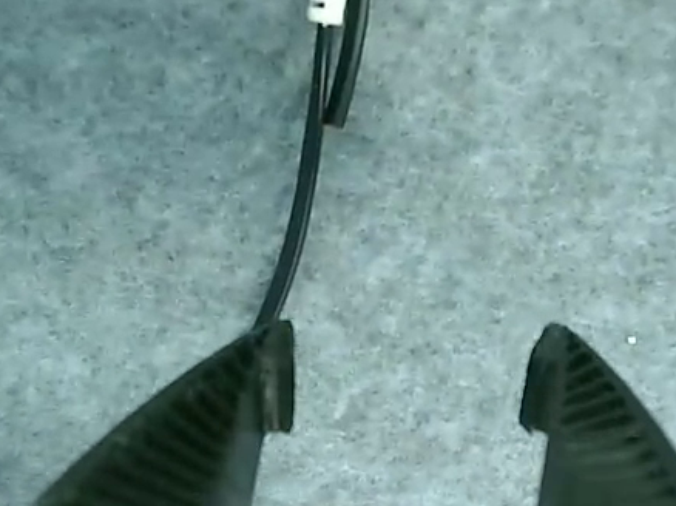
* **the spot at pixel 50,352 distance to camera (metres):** 0.17
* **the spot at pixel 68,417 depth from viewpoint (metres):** 0.18
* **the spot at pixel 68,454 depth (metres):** 0.18
